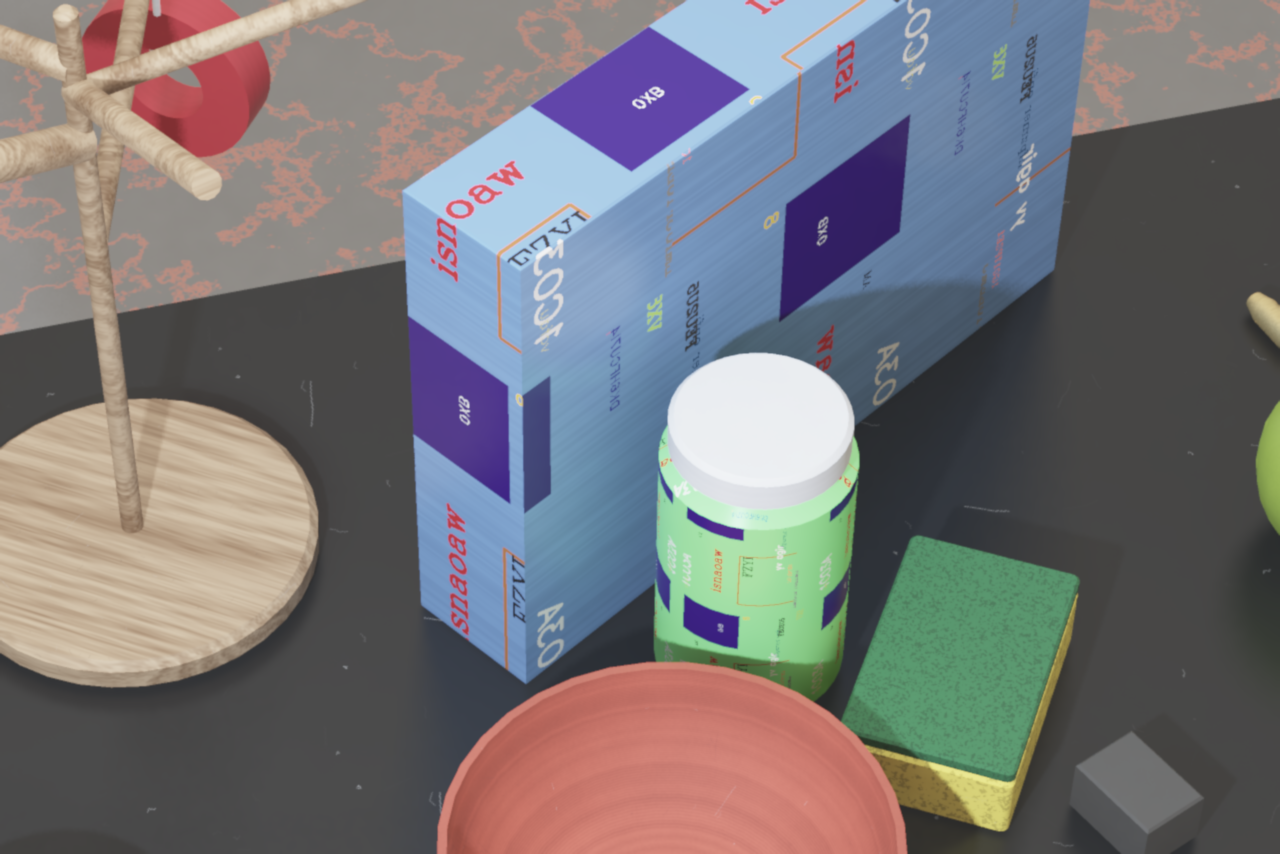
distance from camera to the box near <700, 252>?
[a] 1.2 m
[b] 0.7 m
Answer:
[a]
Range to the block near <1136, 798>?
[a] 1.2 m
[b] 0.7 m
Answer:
[a]
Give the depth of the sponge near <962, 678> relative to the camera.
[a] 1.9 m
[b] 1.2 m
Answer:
[b]
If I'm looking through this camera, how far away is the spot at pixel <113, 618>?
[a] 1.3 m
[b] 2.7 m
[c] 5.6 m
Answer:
[a]
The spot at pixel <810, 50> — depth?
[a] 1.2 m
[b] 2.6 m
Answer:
[a]
